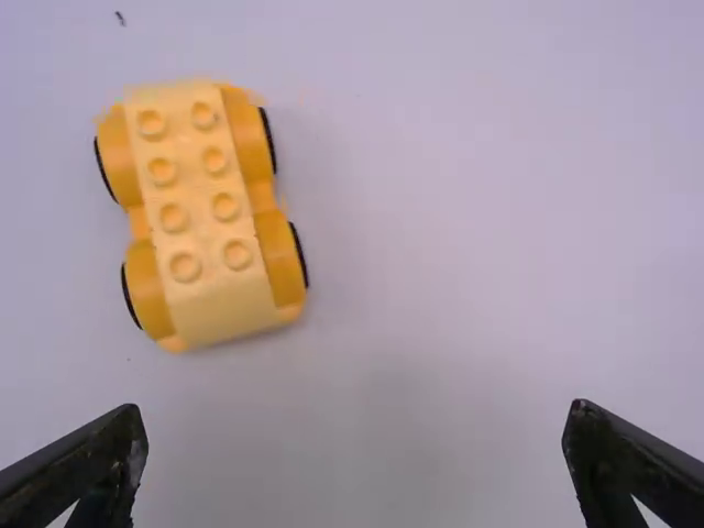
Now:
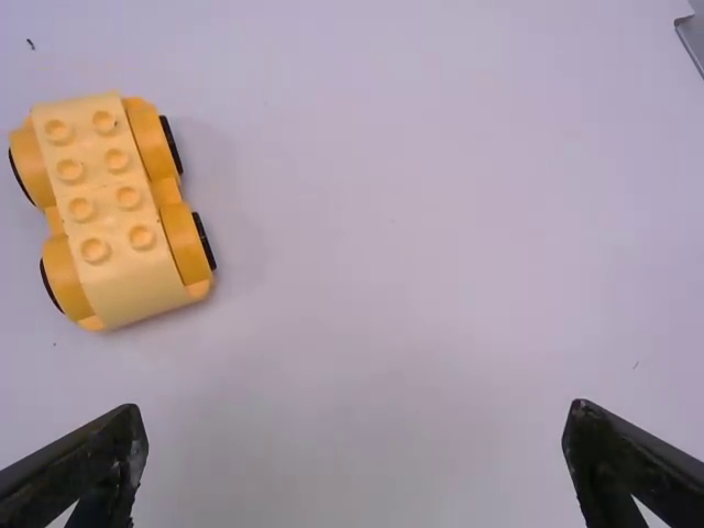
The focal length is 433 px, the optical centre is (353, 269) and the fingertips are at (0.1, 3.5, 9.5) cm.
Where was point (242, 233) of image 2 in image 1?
[336, 244]
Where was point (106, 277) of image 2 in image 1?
[194, 297]
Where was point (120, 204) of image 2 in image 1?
[215, 213]
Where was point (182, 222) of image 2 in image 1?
[277, 234]
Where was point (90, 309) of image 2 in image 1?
[173, 329]
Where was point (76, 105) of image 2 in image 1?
[172, 93]
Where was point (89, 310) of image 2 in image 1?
[171, 330]
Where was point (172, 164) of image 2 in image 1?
[269, 165]
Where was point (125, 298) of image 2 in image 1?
[213, 320]
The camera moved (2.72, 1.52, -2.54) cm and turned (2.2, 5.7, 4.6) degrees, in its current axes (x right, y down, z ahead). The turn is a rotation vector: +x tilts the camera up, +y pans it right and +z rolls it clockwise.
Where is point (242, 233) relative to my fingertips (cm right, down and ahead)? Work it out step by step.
Match in image 1: (336, 244)
Lens distortion: small
With the camera's turn undone = (336, 244) rotated by (-2.2, -5.7, -4.6) degrees = (291, 264)
Parallax in x = 291 − 242 = 49 px
Pixels from centre = 291 − 353 = -62 px
Depth = (focal length × move right − pixels from centre × move ahead) ÷ parallax = (433 × 2.72 − (-62) × (-2.54)) ÷ 49 = (1177.76 − 157.48) ÷ 49 = 1020.28 ÷ 49 = 20.8 cm
Right of the camera = (x − centre x) × depth ÷ focal length = (242 − 353) × 20.8 ÷ 433 = -5.3 cm
Down from the camera = (y − centre y) × depth ÷ focal length = (233 − 269) × 20.8 ÷ 433 = -1.7 cm
Offset = (right, down, depth) − fingertips = (-5.3, -1.7, 20.8) − (0.1, 3.5, 9.5) = (-5.4, -5.2, 11.3) cm
Between the fingers? no
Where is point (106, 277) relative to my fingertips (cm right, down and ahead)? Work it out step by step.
Match in image 1: (194, 297)
Lens distortion: small
With the camera's turn undone = (194, 297) rotated by (-2.2, -5.7, -4.6) degrees = (146, 330)
Parallax in y = 330 − 277 = 53 px
Pixels from centre = 330 − 269 = 61 px
Depth = (focal length × move down − pixels from centre × move ahead) ÷ parallax = (433 × 1.52 − 61 × (-2.54)) ÷ 53 = (658.16 − (-154.94)) ÷ 53 = 813.1 ÷ 53 = 15.3 cm
Right of the camera = (x − centre x) × depth ÷ focal length = (106 − 353) × 15.3 ÷ 433 = -8.7 cm
Down from the camera = (y − centre y) × depth ÷ focal length = (277 − 269) × 15.3 ÷ 433 = 0.3 cm
Offset = (right, down, depth) − fingertips = (-8.7, 0.3, 15.3) − (0.1, 3.5, 9.5) = (-8.8, -3.2, 5.8) cm
Between the fingers? no
